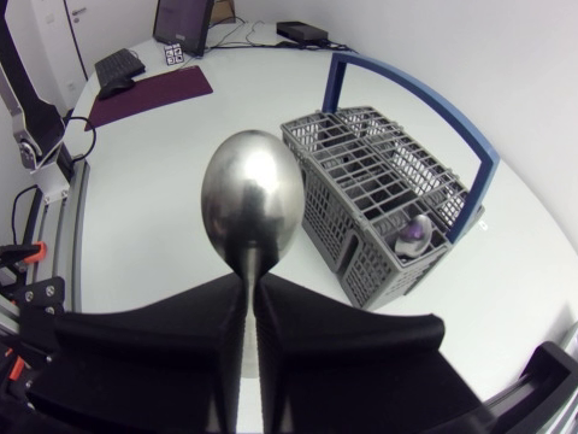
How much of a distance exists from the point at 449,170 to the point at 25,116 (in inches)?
22.67

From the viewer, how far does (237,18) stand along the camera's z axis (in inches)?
50.35

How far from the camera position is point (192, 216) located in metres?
0.37

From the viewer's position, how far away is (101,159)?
0.45 m

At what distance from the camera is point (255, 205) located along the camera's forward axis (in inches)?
3.13

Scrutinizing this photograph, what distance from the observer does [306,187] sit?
12.51 inches

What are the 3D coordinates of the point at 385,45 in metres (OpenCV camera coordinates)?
(0.337, -0.550, 0.731)

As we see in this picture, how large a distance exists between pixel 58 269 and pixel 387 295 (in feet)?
1.29

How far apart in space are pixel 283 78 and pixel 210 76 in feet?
0.71

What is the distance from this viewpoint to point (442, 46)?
0.55 meters

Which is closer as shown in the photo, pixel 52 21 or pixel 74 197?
pixel 74 197

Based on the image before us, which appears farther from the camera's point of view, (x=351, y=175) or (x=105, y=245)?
(x=105, y=245)

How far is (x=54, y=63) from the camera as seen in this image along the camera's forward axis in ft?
5.16

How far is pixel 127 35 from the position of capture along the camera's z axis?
69.97 inches

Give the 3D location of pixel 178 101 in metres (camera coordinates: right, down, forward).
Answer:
(-0.266, -0.284, 0.592)

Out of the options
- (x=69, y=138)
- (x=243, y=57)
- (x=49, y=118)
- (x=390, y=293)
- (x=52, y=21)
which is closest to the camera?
(x=390, y=293)

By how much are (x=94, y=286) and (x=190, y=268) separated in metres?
0.14

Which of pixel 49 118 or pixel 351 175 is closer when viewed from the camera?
pixel 351 175

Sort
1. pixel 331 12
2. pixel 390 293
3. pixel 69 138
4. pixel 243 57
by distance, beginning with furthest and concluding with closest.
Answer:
pixel 331 12
pixel 243 57
pixel 69 138
pixel 390 293

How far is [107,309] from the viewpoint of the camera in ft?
0.89

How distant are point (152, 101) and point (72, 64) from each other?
2.32m

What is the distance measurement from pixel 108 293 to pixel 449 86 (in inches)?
34.31

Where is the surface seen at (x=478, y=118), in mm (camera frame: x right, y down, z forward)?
(505, -242, 556)
